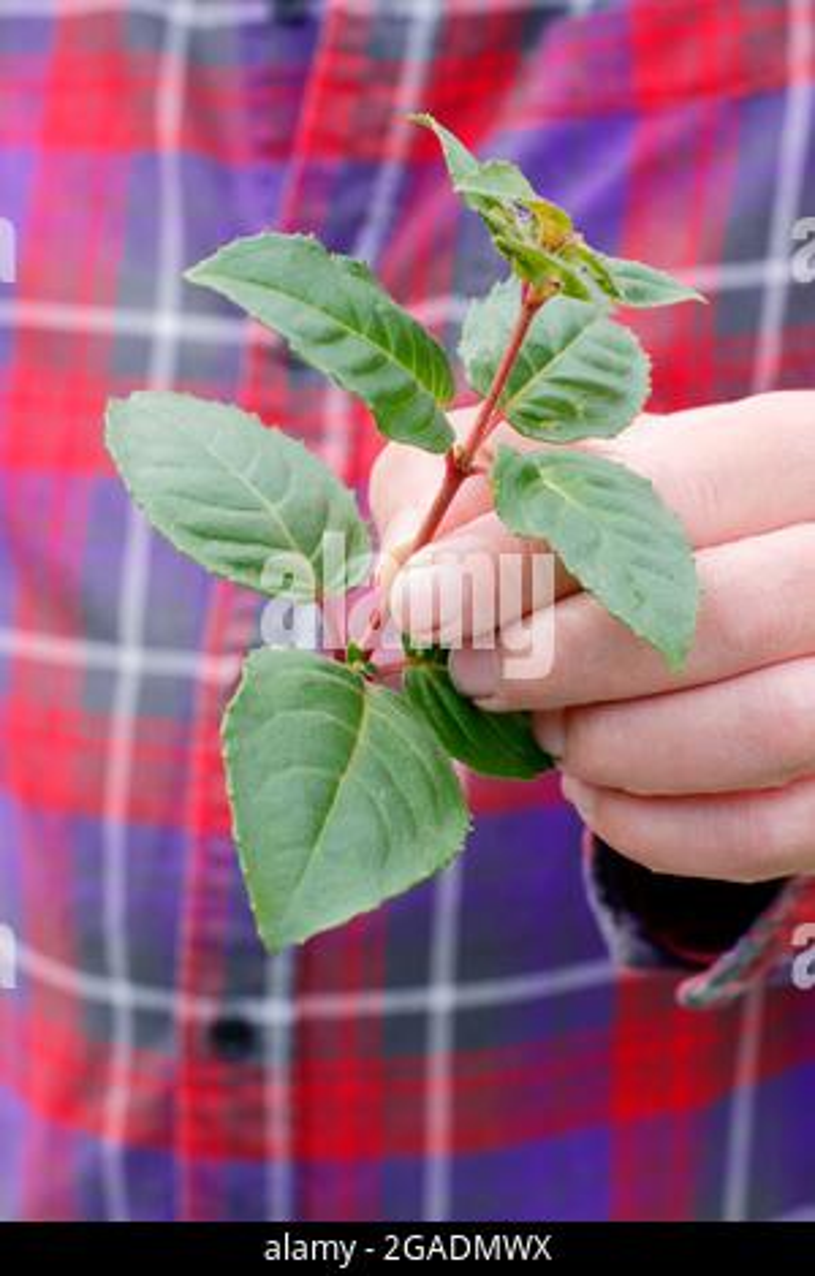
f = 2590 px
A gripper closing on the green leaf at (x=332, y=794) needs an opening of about 0.034 m.
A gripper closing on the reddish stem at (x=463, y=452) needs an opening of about 0.003 m.
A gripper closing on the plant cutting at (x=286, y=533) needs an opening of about 0.082 m.
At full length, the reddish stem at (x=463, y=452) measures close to 0.053 m.
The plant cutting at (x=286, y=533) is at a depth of 0.365 m.
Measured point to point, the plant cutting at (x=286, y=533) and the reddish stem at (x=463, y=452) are 0.034 m apart.
